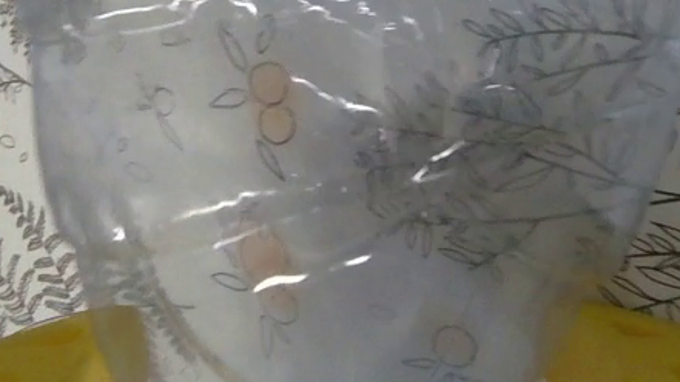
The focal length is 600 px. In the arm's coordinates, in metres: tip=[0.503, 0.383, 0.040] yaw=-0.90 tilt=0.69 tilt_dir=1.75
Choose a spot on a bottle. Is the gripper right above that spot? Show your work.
Bottle: at (373, 2)
Going straight down, the gripper lands at: (405, 292)
Gap right in the image ≈ -0.004 m
Gap up in the image ≈ 0.051 m
Image right, in the arm's axes = (cos(yaw), sin(yaw)) = (cos(-0.90), sin(-0.90)) = (0.622, -0.783)
Image up, in the arm's axes = (-sin(yaw), cos(yaw)) = (0.783, 0.622)
Move = gap right * image right + gap up * image up = -0.004 * (0.622, -0.783) + 0.051 * (0.783, 0.622) = (0.037, 0.035) m
Goal = tip + move = (0.503, 0.383) + (0.037, 0.035) = (0.540, 0.418) m
Length of the move = sqrt(0.037^2 + 0.035^2) = 0.051 m
Lined up (within 0.02 m)? 0.051 >= 0.02, so no
